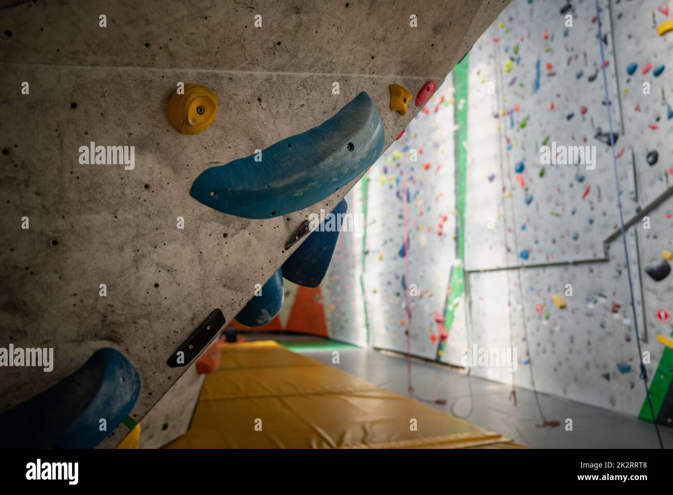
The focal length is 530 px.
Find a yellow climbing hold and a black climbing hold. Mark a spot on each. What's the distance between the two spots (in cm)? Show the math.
Yellow climbing hold: at (192, 109), depth ≈ 161.3 cm
Black climbing hold: at (197, 340), depth ≈ 169.0 cm
Offset in the image plane ≈ 71.2 cm
Depth offset = 169.0 - 161.3 = 7.7 cm
Total distance = √(offset in the image plane² + depth offset²) = √(71.2² + 7.7²) = 71.6 cm
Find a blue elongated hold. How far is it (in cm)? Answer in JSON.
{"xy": [296, 166], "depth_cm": 168.7}
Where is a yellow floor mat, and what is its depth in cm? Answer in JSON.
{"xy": [312, 408], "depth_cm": 357.8}
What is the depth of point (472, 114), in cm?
511.2
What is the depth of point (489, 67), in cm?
485.4
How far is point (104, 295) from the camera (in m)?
1.610
